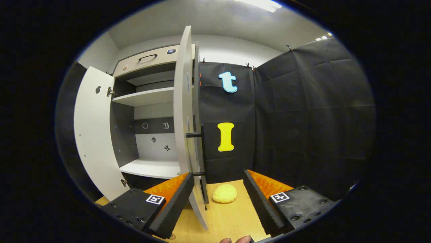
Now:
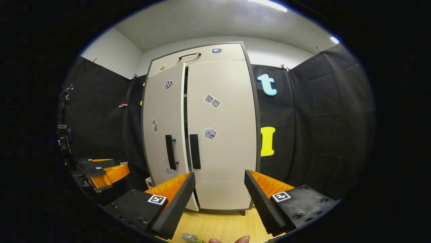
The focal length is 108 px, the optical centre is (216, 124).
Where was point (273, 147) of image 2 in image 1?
[232, 142]
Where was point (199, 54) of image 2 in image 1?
[155, 55]
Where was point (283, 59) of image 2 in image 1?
[250, 57]
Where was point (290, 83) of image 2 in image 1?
[253, 80]
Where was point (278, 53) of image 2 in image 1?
[247, 52]
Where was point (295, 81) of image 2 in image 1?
[258, 78]
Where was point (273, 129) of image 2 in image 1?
[232, 124]
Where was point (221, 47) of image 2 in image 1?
[176, 47]
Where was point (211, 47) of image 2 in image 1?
[167, 48]
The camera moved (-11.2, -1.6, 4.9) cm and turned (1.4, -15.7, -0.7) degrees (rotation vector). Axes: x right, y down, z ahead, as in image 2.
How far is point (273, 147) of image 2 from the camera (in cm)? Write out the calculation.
In image 1: (232, 142)
Lens distortion: too large to triangulate
Estimated depth ≈ 93.5 cm
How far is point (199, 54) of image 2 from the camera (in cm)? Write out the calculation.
In image 1: (155, 55)
Lens distortion: too large to triangulate
Estimated depth ≈ 41.9 cm
